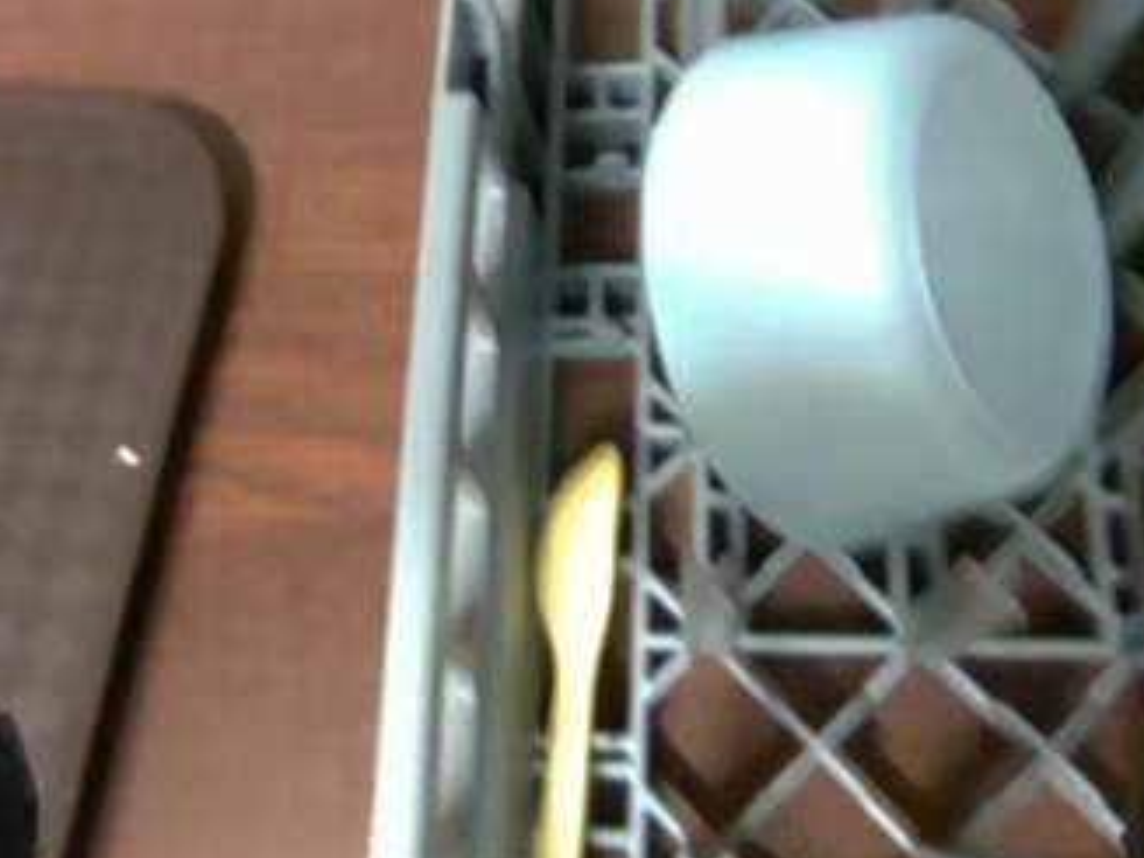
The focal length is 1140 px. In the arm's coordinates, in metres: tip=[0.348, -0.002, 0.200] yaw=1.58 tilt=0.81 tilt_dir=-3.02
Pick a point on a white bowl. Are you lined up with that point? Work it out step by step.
White bowl: pixel (876, 232)
Spot straight below the gripper: (666, 833)
Offset right in the picture ≈ 0.044 m
Offset up in the picture ≈ 0.099 m
Picture right, in the arm's axes = (cos(yaw), sin(yaw)) = (cos(1.58), sin(1.58)) = (-0.009, 1.000)
Picture up, in the arm's axes = (-sin(yaw), cos(yaw)) = (-1.000, -0.009)
Move = offset right × picture right + offset up × picture up = 0.044 × (-0.009, 1.000) + 0.099 × (-1.000, -0.009) = (-0.099, 0.043) m
Target = tip + move = (0.348, -0.002) + (-0.099, 0.043) = (0.249, 0.041) m
Distance to move = √((-0.099)² + 0.043²) = 0.108 m
Lined up (within 0.02 m)? 0.108 ≥ 0.02, so no
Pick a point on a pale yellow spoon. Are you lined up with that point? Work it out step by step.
Pale yellow spoon: pixel (589, 495)
Spot straight below the gripper: (666, 833)
Offset right in the picture ≈ -0.015 m
Offset up in the picture ≈ 0.078 m
Picture right, in the arm's axes = (cos(yaw), sin(yaw)) = (cos(1.58), sin(1.58)) = (-0.009, 1.000)
Picture up, in the arm's axes = (-sin(yaw), cos(yaw)) = (-1.000, -0.009)
Move = offset right × picture right + offset up × picture up = -0.015 × (-0.009, 1.000) + 0.078 × (-1.000, -0.009) = (-0.078, -0.016) m
Target = tip + move = (0.348, -0.002) + (-0.078, -0.016) = (0.270, -0.018) m
Distance to move = √((-0.078)² + (-0.016)²) = 0.080 m
Lined up (within 0.02 m)? 0.080 ≥ 0.02, so no
